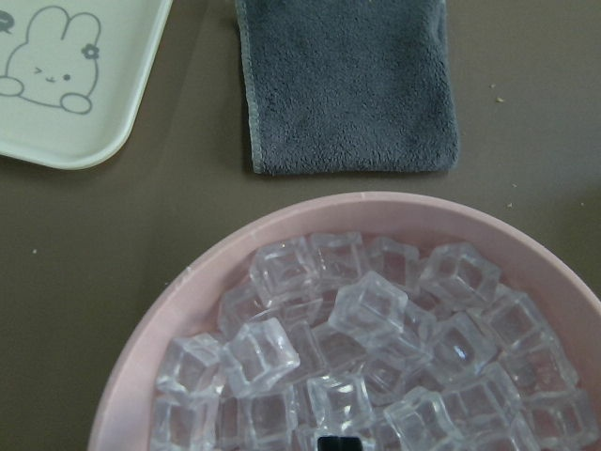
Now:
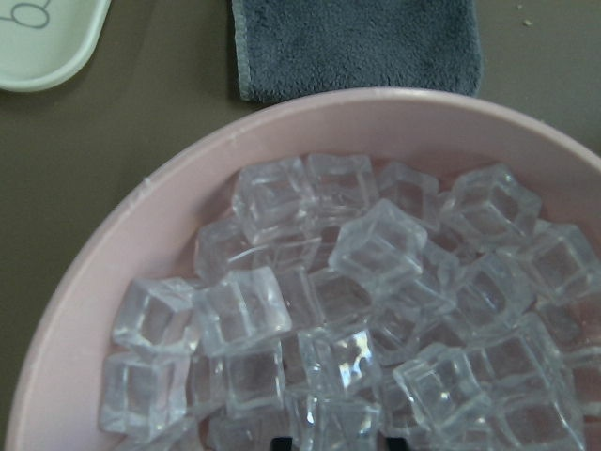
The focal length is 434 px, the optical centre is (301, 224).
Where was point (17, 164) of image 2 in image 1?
[64, 230]
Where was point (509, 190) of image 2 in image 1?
[474, 261]
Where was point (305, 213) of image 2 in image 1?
[310, 282]
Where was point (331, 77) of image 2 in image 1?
[330, 154]
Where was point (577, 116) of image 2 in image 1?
[545, 180]
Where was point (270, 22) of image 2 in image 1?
[278, 106]
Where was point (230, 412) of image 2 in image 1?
[249, 446]
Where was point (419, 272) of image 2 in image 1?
[400, 331]
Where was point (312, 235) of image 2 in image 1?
[315, 296]
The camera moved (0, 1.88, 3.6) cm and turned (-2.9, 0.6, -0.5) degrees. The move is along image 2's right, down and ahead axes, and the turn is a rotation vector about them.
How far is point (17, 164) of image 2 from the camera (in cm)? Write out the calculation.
Match in image 1: (64, 230)
Lens distortion: small
With the camera's turn undone = (64, 230) rotated by (2.9, -0.6, 0.5) degrees = (58, 206)
Parallax in y = 206 - 164 = 42 px
Pixels from centre = 206 - 224 = -18 px
Depth = (focal length × move down - pixels from centre × move ahead) / parallax = (434 × 1.88 - (-18) × 3.6) / 42 = (815.92 - (-64.8)) / 42 = 880.72 / 42 = 21.0 cm
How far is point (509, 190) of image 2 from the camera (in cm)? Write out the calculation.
Match in image 1: (474, 261)
Lens distortion: small
With the camera's turn undone = (474, 261) rotated by (2.9, -0.6, 0.5) degrees = (468, 240)
Parallax in y = 240 - 190 = 50 px
Pixels from centre = 240 - 224 = 16 px
Depth = (focal length × move down - pixels from centre × move ahead) / parallax = (434 × 1.88 - 16 × 3.6) / 50 = (815.92 - 57.6) / 50 = 758.32 / 50 = 15.2 cm
